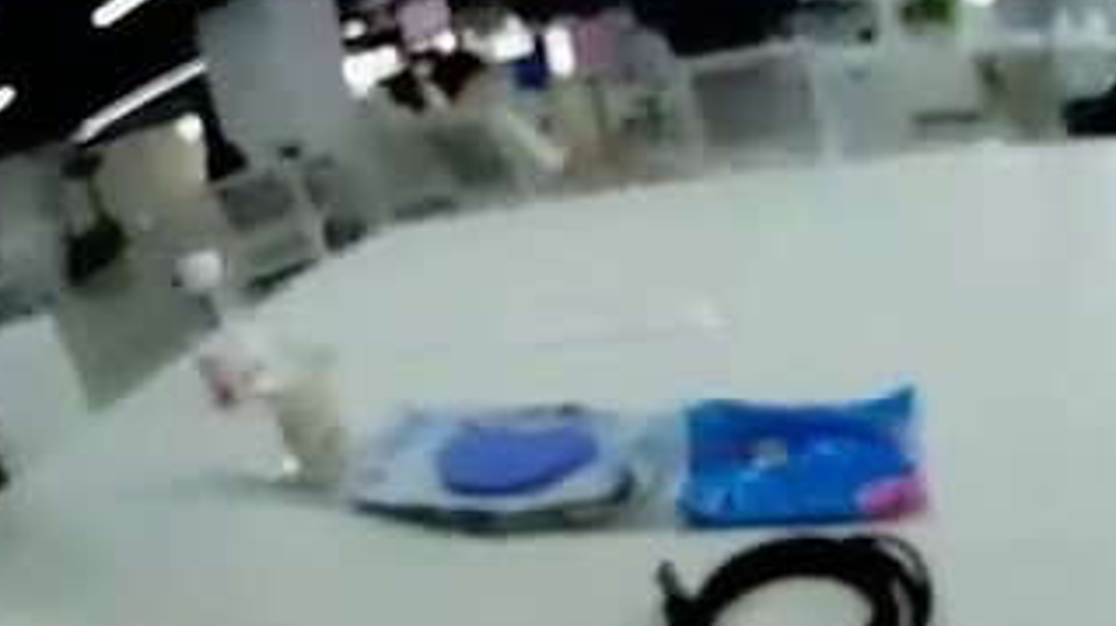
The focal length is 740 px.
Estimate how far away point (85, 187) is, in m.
4.488
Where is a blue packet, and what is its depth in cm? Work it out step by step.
Position in the image: (806, 452)
Edges: (684, 467), (918, 454)
Size in the image = √((918 − 684)² + (467 − 454)²) = 234 px
True size ≈ 12.6 cm
Depth = focal length × true size / size in the image = 740 × 12.6 / 234 = 39.8 cm
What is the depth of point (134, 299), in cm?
442.7
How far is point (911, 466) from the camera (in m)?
0.351
